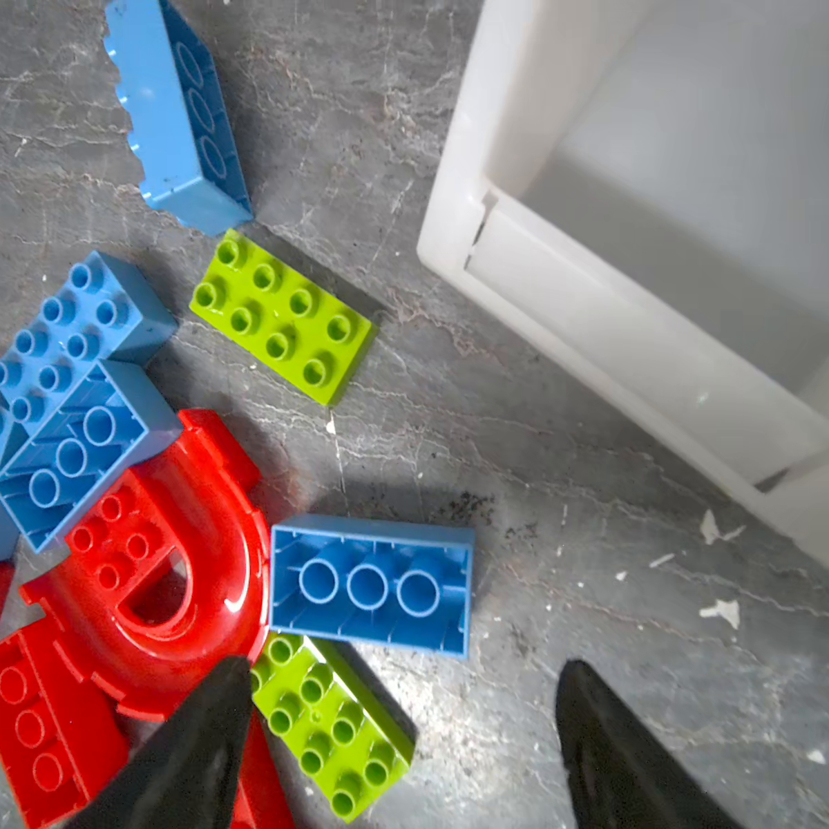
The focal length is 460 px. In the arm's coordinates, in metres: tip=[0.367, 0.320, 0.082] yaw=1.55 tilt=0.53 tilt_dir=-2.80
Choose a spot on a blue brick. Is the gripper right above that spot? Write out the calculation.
Blue brick: pixel (112, 424)
Spot straight below the gripper: (432, 597)
Offset right in the image ≈ -0.110 m
Offset up in the image ≈ 0.050 m
Image right, in the arm's axes = (cos(yaw), sin(yaw)) = (cos(1.55), sin(1.55)) = (0.021, 1.000)
Image up, in the arm's axes = (-sin(yaw), cos(yaw)) = (-1.000, 0.021)
Move = offset right × image right + offset up × image up = -0.110 × (0.021, 1.000) + 0.050 × (-1.000, 0.021) = (-0.052, -0.109) m
New position = tip + move = (0.367, 0.320) + (-0.052, -0.109) = (0.315, 0.211) m
Distance to move = √((-0.052)² + (-0.109)²) = 0.121 m
Lined up (within 0.02 m)? 0.121 ≥ 0.02, so no
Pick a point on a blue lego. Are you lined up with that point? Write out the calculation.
Blue lego: pixel (366, 579)
Spot straight below the gripper: (432, 597)
Offset right in the image ≈ -0.021 m
Offset up in the image ≈ 0.004 m
Image right, in the arm's axes = (cos(yaw), sin(yaw)) = (cos(1.55), sin(1.55)) = (0.021, 1.000)
Image up, in the arm's axes = (-sin(yaw), cos(yaw)) = (-1.000, 0.021)
Move = offset right × image right + offset up × image up = -0.021 × (0.021, 1.000) + 0.004 × (-1.000, 0.021) = (-0.004, -0.021) m
New position = tip + move = (0.367, 0.320) + (-0.004, -0.021) = (0.363, 0.299) m
Distance to move = √((-0.004)² + (-0.021)²) = 0.021 m
Lined up (within 0.02 m)? 0.021 ≥ 0.02, so no
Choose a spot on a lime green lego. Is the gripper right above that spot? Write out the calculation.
Lime green lego: pixel (255, 300)
Spot straight below the gripper: (432, 597)
Offset right in the image ≈ -0.063 m
Offset up in the image ≈ 0.091 m
Image right, in the arm's axes = (cos(yaw), sin(yaw)) = (cos(1.55), sin(1.55)) = (0.021, 1.000)
Image up, in the arm's axes = (-sin(yaw), cos(yaw)) = (-1.000, 0.021)
Move = offset right × image right + offset up × image up = -0.063 × (0.021, 1.000) + 0.091 × (-1.000, 0.021) = (-0.092, -0.061) m
New position = tip + move = (0.367, 0.320) + (-0.092, -0.061) = (0.275, 0.259) m
Distance to move = √((-0.092)² + (-0.061)²) = 0.110 m
Lined up (within 0.02 m)? 0.110 ≥ 0.02, so no
